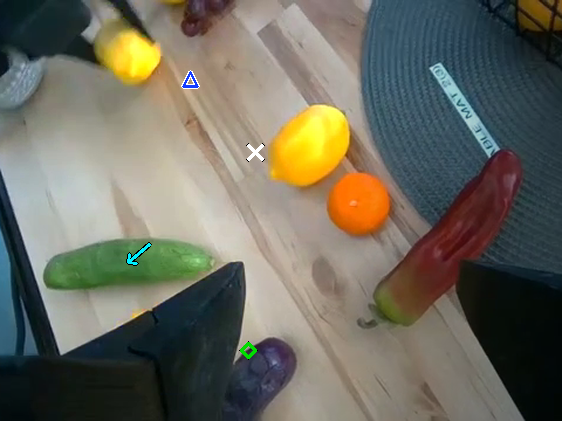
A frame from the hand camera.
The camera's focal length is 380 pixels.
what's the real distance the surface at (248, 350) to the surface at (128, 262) 12.2 centimeters
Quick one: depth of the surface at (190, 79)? 36.9 centimeters
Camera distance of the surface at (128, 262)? 31.2 centimeters
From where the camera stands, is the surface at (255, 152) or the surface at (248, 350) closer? The surface at (248, 350)
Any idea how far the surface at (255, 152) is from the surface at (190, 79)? 10.8 centimeters
